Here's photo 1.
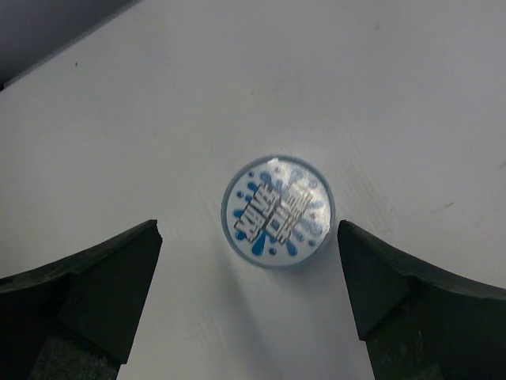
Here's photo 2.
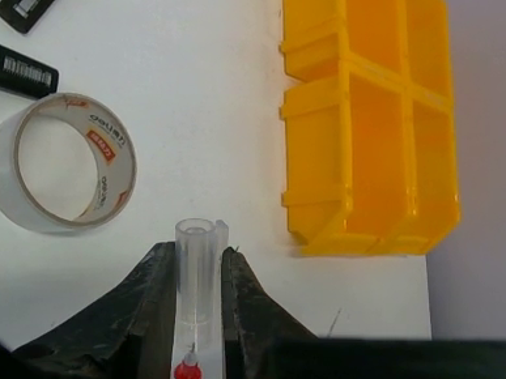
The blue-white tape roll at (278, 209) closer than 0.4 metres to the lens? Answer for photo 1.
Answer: Yep
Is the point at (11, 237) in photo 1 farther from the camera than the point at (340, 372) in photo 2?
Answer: Yep
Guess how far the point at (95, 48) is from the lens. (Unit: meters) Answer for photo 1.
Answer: 0.301
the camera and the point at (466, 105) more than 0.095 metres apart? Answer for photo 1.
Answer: Yep
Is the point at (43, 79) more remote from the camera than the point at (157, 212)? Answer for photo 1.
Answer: Yep
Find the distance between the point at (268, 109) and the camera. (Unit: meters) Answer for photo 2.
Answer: 0.515
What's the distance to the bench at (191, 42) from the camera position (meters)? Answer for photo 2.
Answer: 0.450
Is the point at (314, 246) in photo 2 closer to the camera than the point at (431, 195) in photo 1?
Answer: Nope
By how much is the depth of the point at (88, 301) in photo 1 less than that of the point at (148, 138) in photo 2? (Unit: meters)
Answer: 0.314
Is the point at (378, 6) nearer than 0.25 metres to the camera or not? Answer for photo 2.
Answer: Nope
